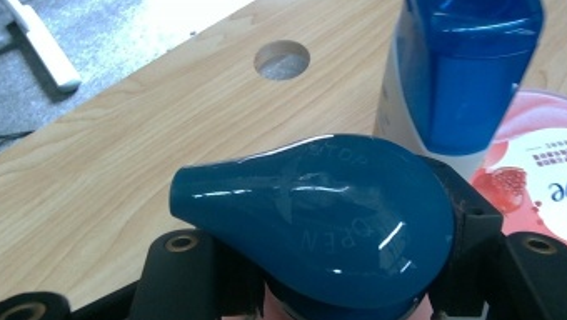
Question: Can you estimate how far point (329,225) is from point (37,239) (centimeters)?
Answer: about 26.6 centimeters

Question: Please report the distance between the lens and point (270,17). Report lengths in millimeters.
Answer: about 360 millimeters

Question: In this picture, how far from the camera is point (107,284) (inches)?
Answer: about 9.2 inches

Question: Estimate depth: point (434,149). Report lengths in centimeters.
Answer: about 10.9 centimeters

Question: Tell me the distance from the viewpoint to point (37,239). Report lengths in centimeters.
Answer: about 25.8 centimeters

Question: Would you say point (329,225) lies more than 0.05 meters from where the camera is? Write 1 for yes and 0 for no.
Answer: 1

